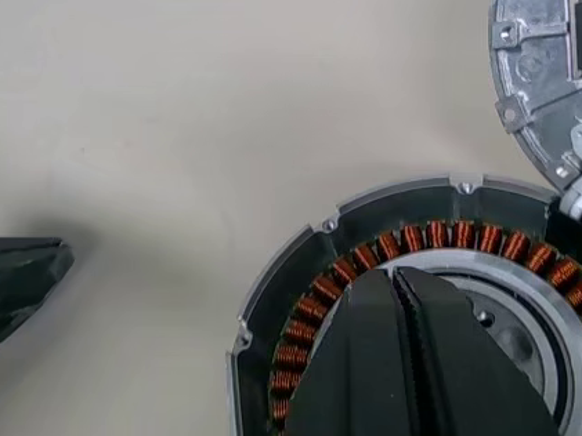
Prompt: Need depth of the lid near (541, 47) from the camera. Measure in millimetres.
Response: ~112 mm

Prompt: Need to know if the spot at pixel (65, 171) is further from the camera than the spot at pixel (277, 369). Write 1 for yes and 0 for no.
Response: 1

Prompt: So is the spot at pixel (252, 315) further from the camera than 300 mm, would you say? Write 1 for yes and 0 for no.
Response: 0

Prompt: Which one is more in the foreground, the spot at pixel (140, 244) or the spot at pixel (577, 211)?
Response: the spot at pixel (577, 211)

Prompt: how far away is the spot at pixel (351, 276) from the camera in this shot
Measure in millimetres.
Response: ~128 mm

Prompt: How far would I have to move to get from the lid near (541, 47) to the spot at pixel (140, 244) in a straight line in millimetres?
Response: ~133 mm

Prompt: Please report the distance between the lens and the spot at pixel (274, 424). Measure in millimetres.
Response: ~116 mm

